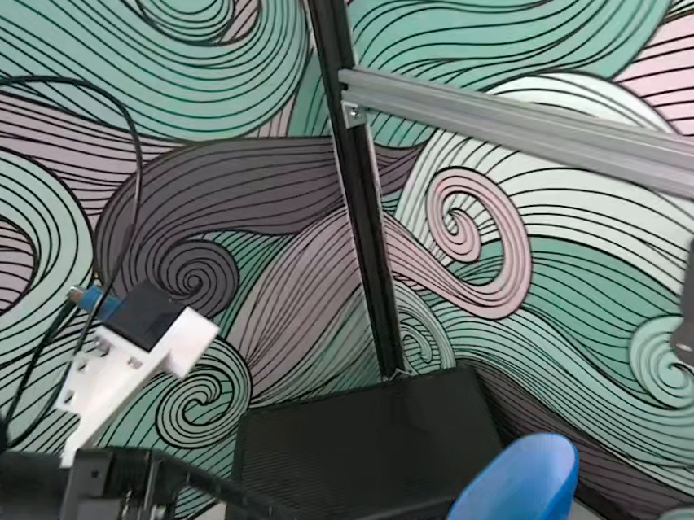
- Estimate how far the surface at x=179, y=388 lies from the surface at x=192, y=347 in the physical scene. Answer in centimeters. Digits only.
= 40.9
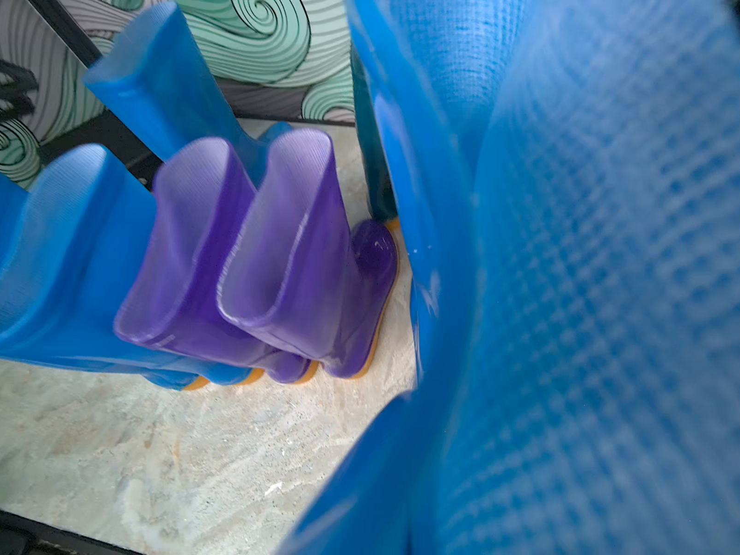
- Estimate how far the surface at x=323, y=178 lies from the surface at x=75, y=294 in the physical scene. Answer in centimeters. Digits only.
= 18.4
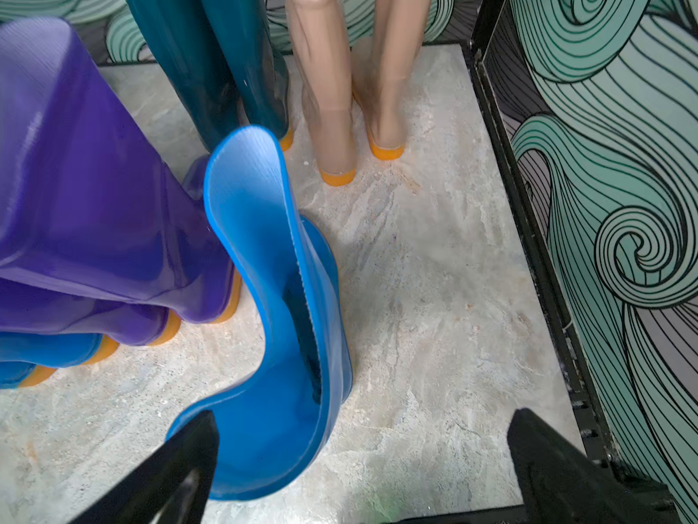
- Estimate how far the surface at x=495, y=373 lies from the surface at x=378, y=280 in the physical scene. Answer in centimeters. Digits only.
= 18.5
